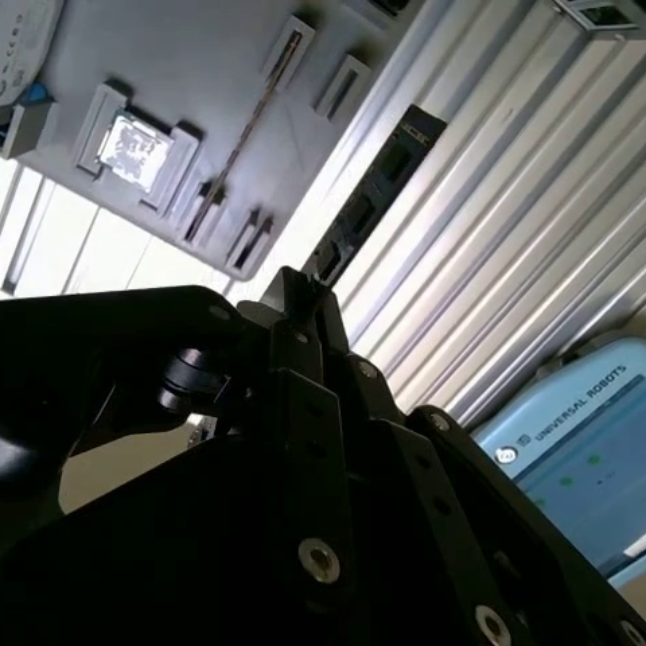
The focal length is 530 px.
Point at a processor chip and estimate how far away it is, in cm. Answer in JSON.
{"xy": [136, 148], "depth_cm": 31.7}
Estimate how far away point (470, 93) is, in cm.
31.6
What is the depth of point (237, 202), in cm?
34.3
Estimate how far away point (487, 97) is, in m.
0.317
